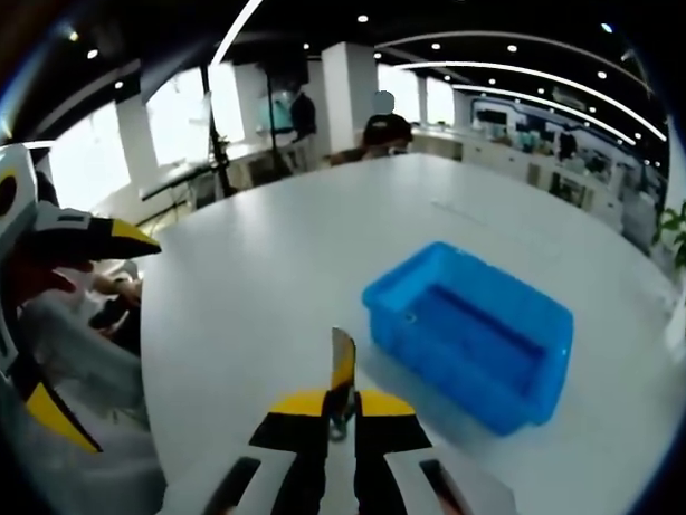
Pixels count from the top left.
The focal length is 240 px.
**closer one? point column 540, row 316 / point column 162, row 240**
point column 540, row 316

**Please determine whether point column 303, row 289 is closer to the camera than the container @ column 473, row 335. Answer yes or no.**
No.

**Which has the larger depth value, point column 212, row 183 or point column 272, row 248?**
point column 212, row 183

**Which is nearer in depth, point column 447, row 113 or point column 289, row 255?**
point column 289, row 255

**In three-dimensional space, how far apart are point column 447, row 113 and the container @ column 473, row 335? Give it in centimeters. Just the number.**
626

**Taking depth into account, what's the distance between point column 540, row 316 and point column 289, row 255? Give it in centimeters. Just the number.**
32

